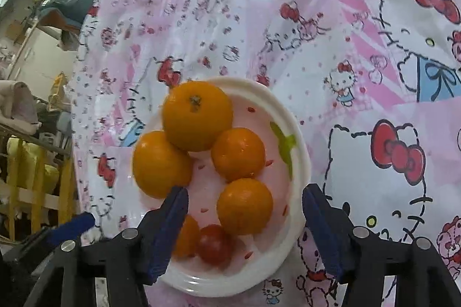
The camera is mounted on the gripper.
The real width of the smaller orange at (238, 156) is roughly 1.6 in.
Relative to the camera, the smaller orange at (238, 156) sits at a depth of 6.5 in.
Measured from the camera, the dark fruit at (216, 246) is 6.1 in away.
